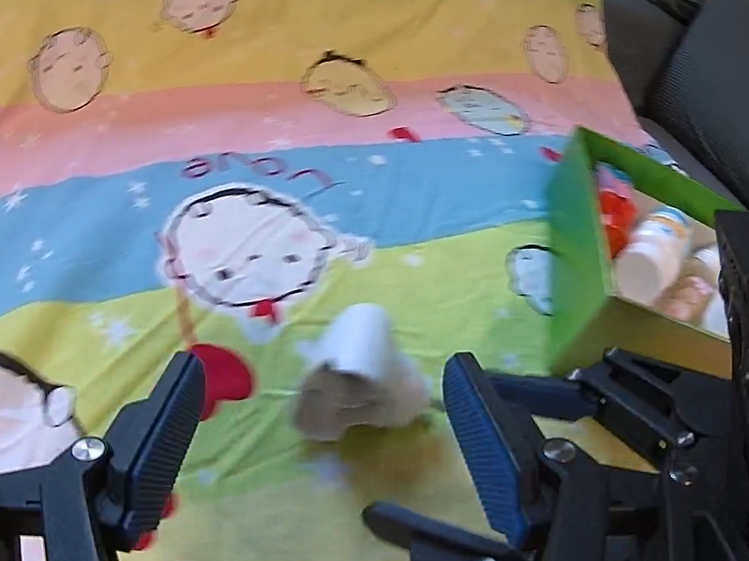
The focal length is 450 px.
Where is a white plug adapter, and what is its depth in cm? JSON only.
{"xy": [362, 379], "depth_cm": 17.1}
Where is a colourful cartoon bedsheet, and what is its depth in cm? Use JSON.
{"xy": [218, 133], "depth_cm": 36.1}
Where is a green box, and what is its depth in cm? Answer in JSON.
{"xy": [586, 249], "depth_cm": 23.7}
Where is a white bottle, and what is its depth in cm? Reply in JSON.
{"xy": [651, 254], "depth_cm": 25.9}
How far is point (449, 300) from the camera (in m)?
0.27
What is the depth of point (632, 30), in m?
0.63
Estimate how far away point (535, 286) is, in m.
0.29
